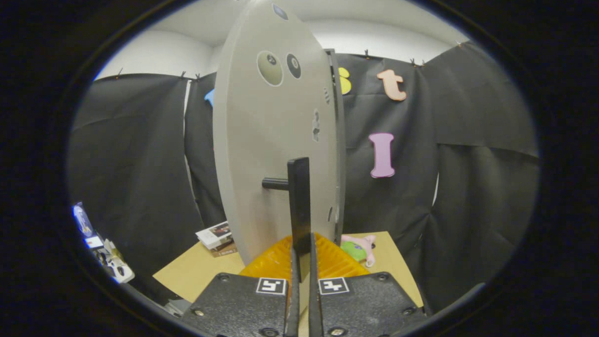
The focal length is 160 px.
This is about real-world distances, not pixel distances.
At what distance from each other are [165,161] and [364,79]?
1566mm

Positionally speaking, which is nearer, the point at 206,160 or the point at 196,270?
the point at 196,270

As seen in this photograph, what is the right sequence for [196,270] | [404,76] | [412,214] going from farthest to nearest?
[412,214], [404,76], [196,270]

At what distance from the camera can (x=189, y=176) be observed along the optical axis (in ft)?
3.666

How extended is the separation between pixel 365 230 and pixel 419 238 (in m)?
0.561

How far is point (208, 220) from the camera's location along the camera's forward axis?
116.5cm

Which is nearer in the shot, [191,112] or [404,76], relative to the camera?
[404,76]

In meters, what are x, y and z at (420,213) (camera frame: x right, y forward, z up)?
(0.938, 0.959, -0.389)

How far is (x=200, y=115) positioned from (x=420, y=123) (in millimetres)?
1629

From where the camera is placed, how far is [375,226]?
1066 mm

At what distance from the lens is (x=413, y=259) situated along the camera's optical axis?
98.9 centimetres

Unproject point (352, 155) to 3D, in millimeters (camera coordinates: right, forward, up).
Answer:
(337, 1000, 95)

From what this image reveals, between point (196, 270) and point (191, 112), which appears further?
point (191, 112)

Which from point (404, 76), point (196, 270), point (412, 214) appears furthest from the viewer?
point (412, 214)

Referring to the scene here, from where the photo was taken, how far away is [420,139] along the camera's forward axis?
86.4cm

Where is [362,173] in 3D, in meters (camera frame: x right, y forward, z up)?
(0.409, 1.007, -0.032)

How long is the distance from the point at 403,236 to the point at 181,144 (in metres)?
2.010

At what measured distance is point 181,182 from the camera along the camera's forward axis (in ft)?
3.397

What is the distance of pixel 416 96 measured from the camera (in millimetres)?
801

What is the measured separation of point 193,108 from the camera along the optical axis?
1.060 m

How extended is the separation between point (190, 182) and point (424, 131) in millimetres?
1827

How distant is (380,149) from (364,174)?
0.699 feet

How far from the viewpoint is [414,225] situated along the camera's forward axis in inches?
39.02
